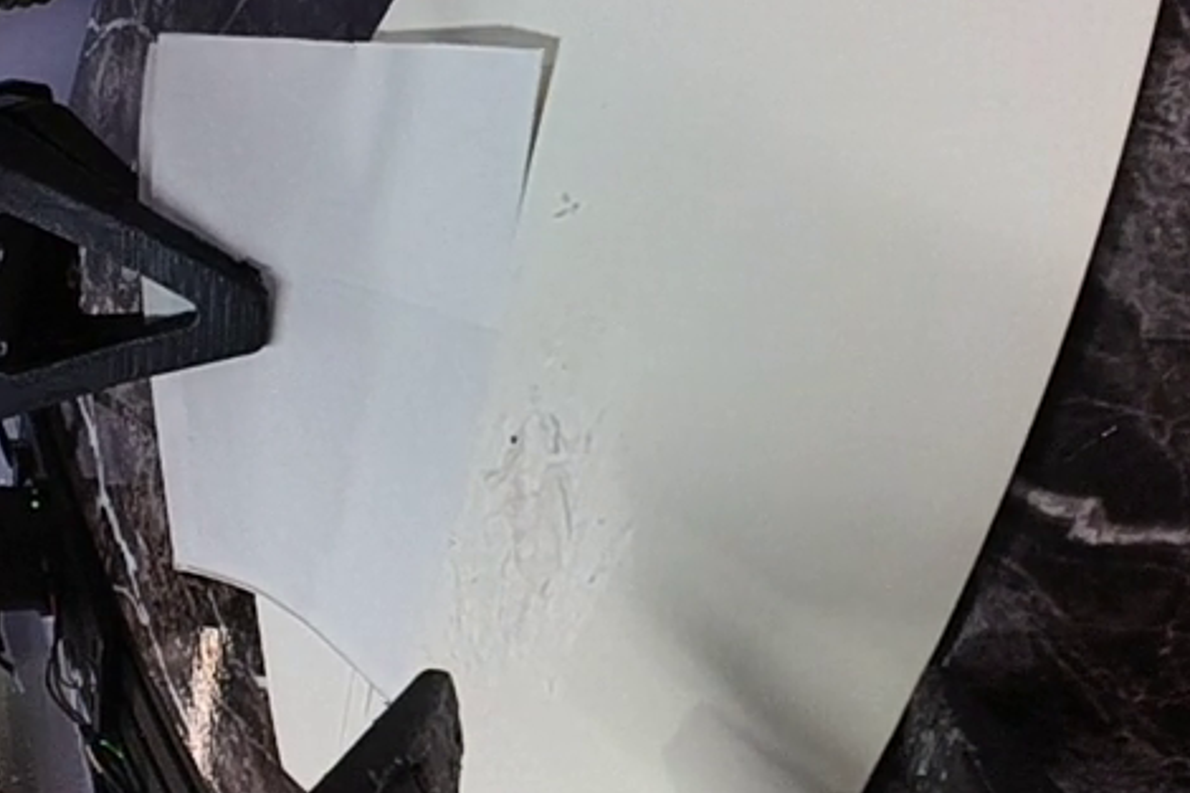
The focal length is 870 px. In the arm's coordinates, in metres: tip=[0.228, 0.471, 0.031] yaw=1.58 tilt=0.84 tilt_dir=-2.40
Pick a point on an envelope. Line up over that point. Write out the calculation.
Envelope: pixel (831, 247)
Going straight down, the gripper lands at: (761, 675)
Offset right in the picture ≈ 0.012 m
Offset up in the picture ≈ 0.056 m
Picture right, in the arm's axes = (cos(yaw), sin(yaw)) = (cos(1.58), sin(1.58)) = (-0.009, 1.000)
Picture up, in the arm's axes = (-sin(yaw), cos(yaw)) = (-1.000, -0.009)
Move = offset right * picture right + offset up * picture up = 0.012 * (-0.009, 1.000) + 0.056 * (-1.000, -0.009) = (-0.056, 0.011) m
Target = tip + move = (0.228, 0.471) + (-0.056, 0.011) = (0.172, 0.482) m
Distance to move = sqrt((-0.056)^2 + 0.011^2) = 0.057 m
Lined up to begin with (within 0.02 m)? 0.057 >= 0.02, so no
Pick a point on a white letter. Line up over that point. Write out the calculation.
White letter: pixel (340, 300)
Going straight down, the gripper lands at: (761, 675)
Offset right in the picture ≈ -0.093 m
Offset up in the picture ≈ 0.057 m
Picture right, in the arm's axes = (cos(yaw), sin(yaw)) = (cos(1.58), sin(1.58)) = (-0.009, 1.000)
Picture up, in the arm's axes = (-sin(yaw), cos(yaw)) = (-1.000, -0.009)
Move = offset right * picture right + offset up * picture up = -0.093 * (-0.009, 1.000) + 0.057 * (-1.000, -0.009) = (-0.056, -0.094) m
Target = tip + move = (0.228, 0.471) + (-0.056, -0.094) = (0.172, 0.377) m
Distance to move = sqrt((-0.056)^2 + (-0.094)^2) = 0.109 m
Lined up to begin with (within 0.02 m)? 0.109 >= 0.02, so no
